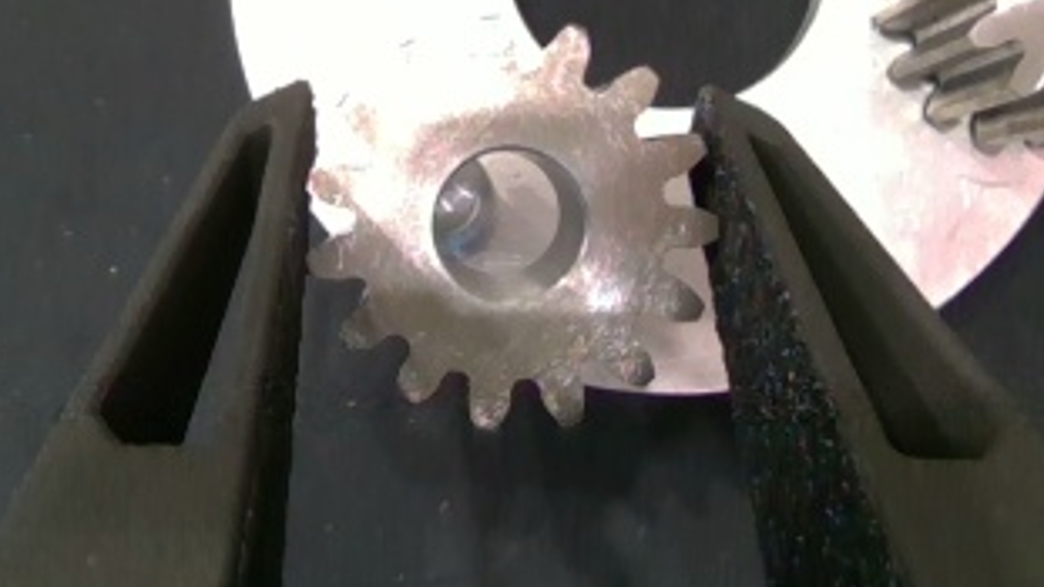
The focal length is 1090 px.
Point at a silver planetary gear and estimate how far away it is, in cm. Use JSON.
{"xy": [488, 172], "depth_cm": 11.0}
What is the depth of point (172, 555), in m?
0.068
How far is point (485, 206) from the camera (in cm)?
11.0
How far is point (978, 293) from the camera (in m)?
0.179
